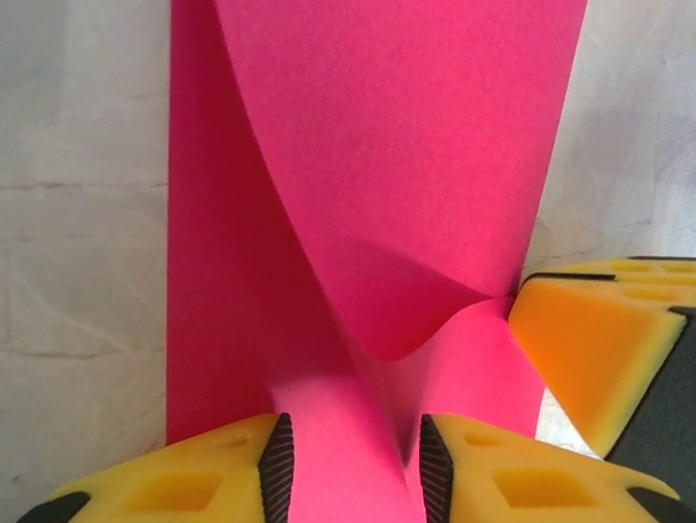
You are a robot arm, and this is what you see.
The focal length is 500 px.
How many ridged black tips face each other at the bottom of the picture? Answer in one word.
Two

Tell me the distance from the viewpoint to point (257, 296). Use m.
0.081 m

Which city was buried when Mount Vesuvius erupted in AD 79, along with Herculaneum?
Pompeii was buried along with Herculaneum in the eruption of AD 79.

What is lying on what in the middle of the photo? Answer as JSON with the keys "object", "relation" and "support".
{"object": "pink paper", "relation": "on", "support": "pale marbled surface"}

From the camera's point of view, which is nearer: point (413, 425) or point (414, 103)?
point (414, 103)

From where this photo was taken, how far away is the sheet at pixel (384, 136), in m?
0.088 m

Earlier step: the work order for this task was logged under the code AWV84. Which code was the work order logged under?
The work order was logged under the code AWV84.

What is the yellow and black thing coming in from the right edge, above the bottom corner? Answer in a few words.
Another gripper's finger

